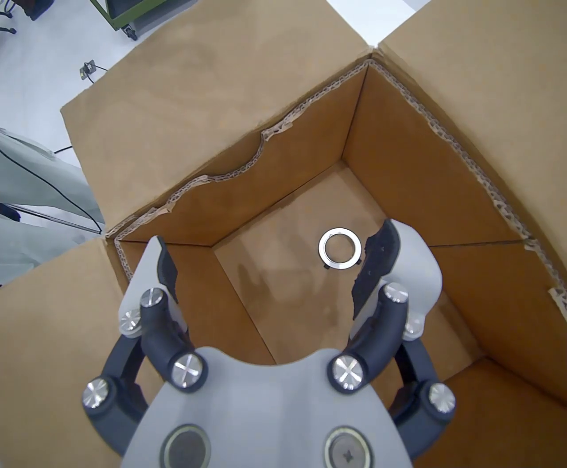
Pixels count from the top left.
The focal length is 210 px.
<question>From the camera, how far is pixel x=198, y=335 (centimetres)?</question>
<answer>Looks like 17.3 centimetres.</answer>
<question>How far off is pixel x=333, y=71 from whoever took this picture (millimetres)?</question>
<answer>About 133 millimetres.</answer>
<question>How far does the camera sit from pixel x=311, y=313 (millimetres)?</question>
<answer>About 262 millimetres.</answer>
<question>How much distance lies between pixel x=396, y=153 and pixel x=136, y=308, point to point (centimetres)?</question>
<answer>Around 20.0 centimetres, point to point.</answer>
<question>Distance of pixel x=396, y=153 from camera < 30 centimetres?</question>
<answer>yes</answer>
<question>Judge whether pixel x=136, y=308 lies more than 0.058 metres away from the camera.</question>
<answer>yes</answer>
